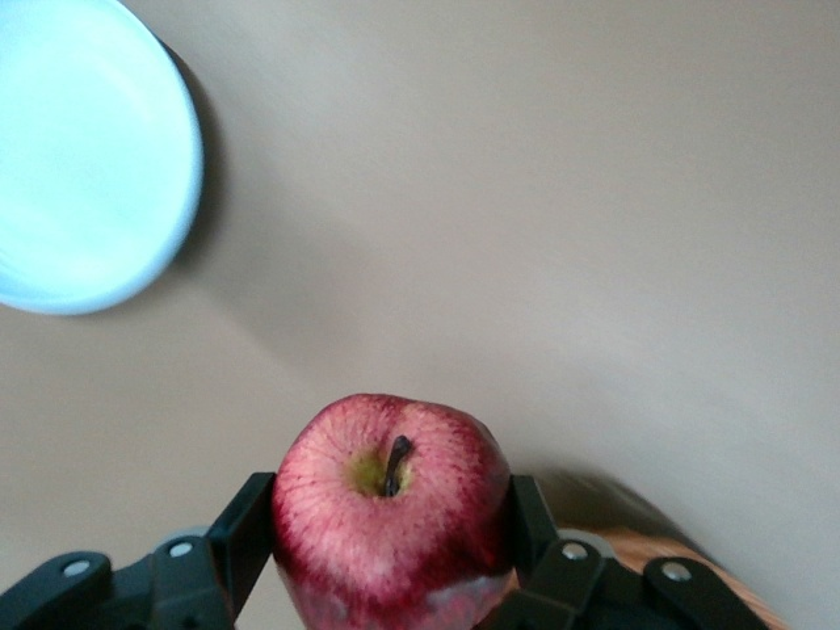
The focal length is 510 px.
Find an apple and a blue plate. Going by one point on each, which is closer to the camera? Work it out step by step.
Apple: pixel (391, 512), depth ~ 12.5 cm
Blue plate: pixel (100, 137), depth ~ 31.8 cm
Depths: 12.5 < 31.8
Closer to the camera: apple
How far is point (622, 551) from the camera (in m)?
0.31
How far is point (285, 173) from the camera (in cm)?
32.7
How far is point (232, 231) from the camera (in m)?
0.33
